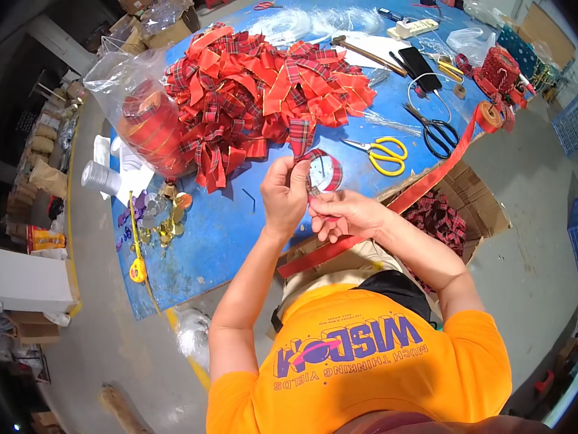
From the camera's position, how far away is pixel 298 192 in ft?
1.051

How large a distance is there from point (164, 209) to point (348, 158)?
520 mm

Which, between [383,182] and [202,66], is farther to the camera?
[383,182]

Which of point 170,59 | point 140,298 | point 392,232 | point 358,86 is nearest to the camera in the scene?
point 392,232

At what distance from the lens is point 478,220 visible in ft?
2.429

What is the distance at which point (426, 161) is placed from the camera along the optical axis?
478 mm

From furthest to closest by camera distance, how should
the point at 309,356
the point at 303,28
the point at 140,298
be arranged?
1. the point at 303,28
2. the point at 140,298
3. the point at 309,356

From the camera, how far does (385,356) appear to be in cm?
19.8

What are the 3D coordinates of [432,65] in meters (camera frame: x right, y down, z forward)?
(0.474, -0.494, 0.486)

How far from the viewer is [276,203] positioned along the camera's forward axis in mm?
314

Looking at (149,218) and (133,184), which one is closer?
(149,218)

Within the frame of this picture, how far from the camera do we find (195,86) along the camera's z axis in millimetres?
402

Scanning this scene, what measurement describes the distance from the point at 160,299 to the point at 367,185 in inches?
24.74

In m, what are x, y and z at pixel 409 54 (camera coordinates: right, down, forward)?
(0.375, -0.498, 0.471)

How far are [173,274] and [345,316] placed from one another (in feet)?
1.548

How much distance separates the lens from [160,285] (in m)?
0.535

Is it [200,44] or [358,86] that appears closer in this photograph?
[200,44]

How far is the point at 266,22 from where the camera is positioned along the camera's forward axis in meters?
0.650

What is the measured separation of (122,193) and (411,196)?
94.9 centimetres

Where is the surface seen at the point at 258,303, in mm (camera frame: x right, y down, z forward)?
(-51, 145, 353)

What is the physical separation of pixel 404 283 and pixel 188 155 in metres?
0.639

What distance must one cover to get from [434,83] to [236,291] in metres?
0.752

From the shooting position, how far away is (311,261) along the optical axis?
0.582m
